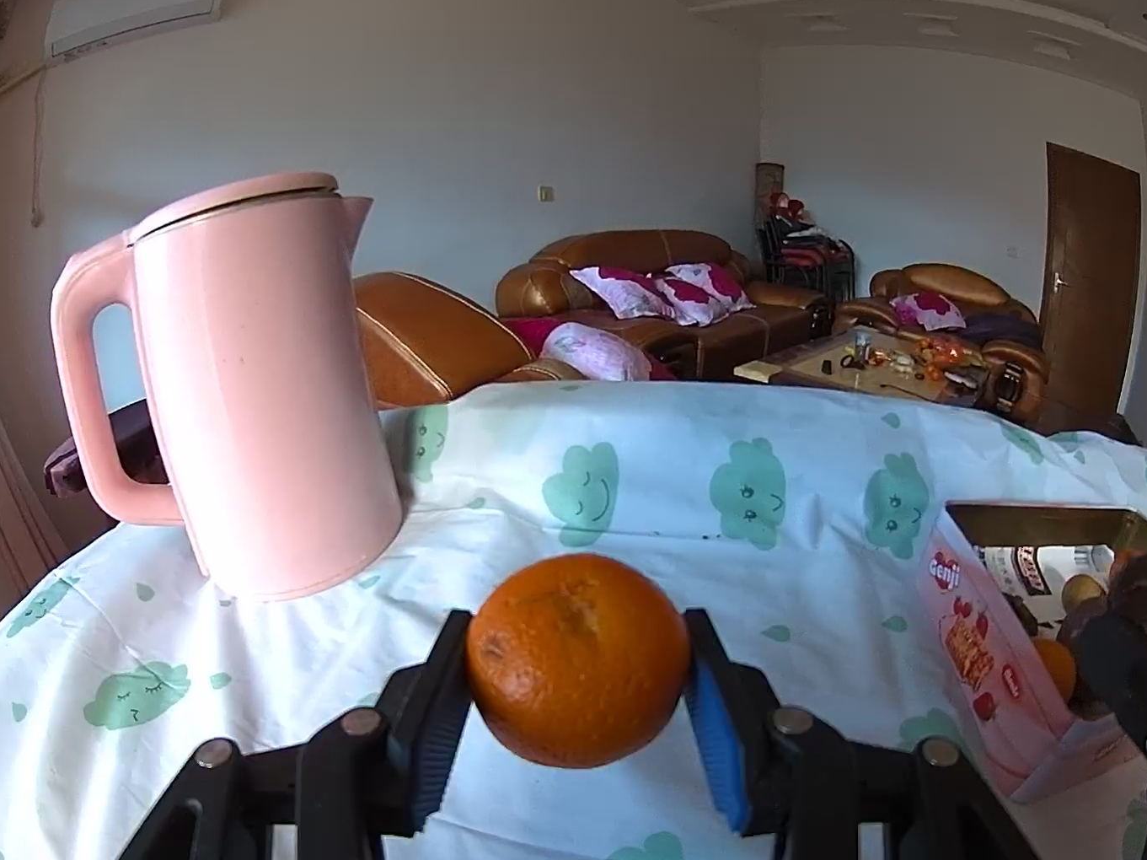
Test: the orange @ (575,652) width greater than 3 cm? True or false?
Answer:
True
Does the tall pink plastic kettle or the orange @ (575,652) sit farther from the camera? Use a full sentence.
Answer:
When the tall pink plastic kettle and the orange @ (575,652) are compared by camera distance, the farther is the tall pink plastic kettle.
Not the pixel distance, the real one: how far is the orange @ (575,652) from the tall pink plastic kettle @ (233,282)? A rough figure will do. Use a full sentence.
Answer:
A string stretched from the orange @ (575,652) to the tall pink plastic kettle @ (233,282) would measure 21 cm.
